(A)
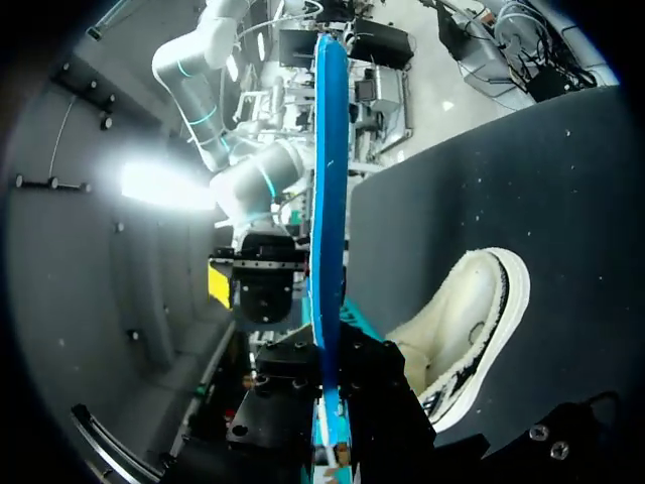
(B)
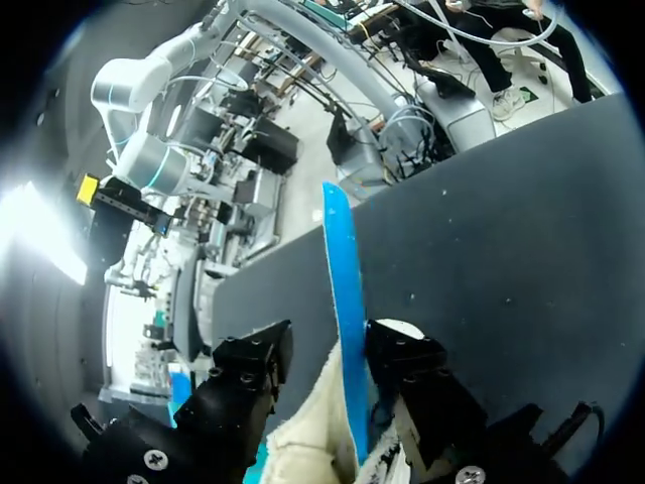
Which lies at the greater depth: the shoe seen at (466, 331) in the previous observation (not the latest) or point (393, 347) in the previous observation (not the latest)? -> the shoe seen at (466, 331) in the previous observation (not the latest)
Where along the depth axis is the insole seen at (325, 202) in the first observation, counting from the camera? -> 0.066 m
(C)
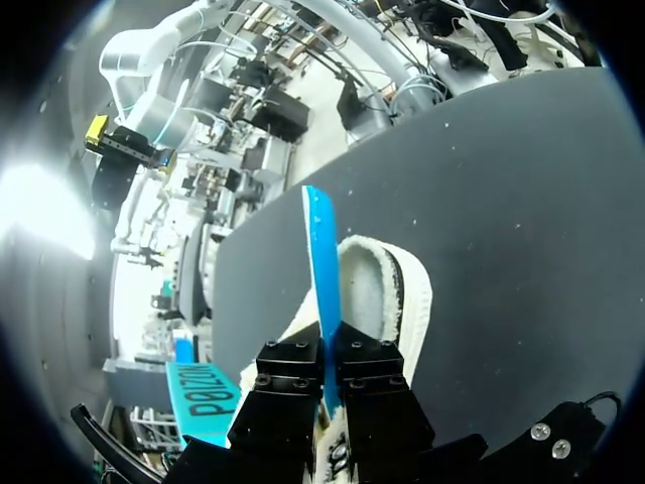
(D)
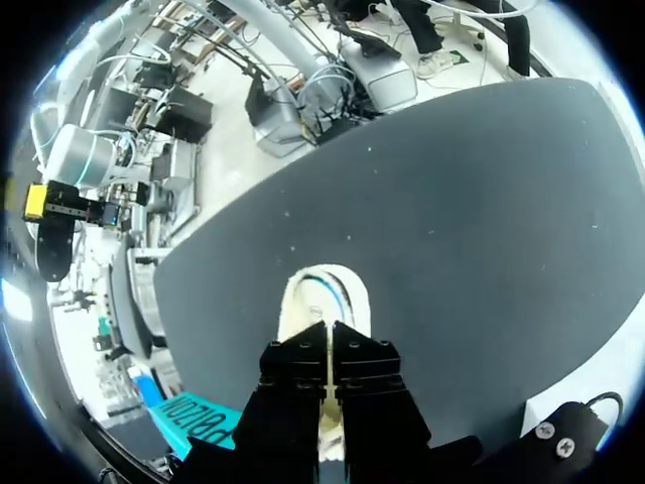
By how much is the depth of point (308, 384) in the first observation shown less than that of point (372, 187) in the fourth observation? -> 0.146 m
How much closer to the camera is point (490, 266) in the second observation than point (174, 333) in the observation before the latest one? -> 1.130 m
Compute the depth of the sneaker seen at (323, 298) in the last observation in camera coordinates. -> 0.172 m
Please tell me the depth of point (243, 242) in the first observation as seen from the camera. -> 0.228 m
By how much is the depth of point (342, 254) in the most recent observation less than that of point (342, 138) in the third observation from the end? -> 0.711 m
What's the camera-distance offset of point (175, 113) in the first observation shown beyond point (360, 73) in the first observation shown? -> 0.355 m
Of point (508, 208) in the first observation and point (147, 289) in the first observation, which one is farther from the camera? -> point (147, 289) in the first observation
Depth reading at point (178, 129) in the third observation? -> 0.313 m
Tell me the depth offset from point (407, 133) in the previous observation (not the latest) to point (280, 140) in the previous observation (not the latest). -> 1.722 m
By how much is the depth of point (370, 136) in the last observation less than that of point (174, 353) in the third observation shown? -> 0.774 m
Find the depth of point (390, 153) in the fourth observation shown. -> 0.206 m
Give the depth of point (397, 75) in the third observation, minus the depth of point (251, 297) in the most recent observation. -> 0.347 m
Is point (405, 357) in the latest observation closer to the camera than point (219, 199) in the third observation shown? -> yes
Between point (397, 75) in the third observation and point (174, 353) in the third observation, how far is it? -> 1.936 m
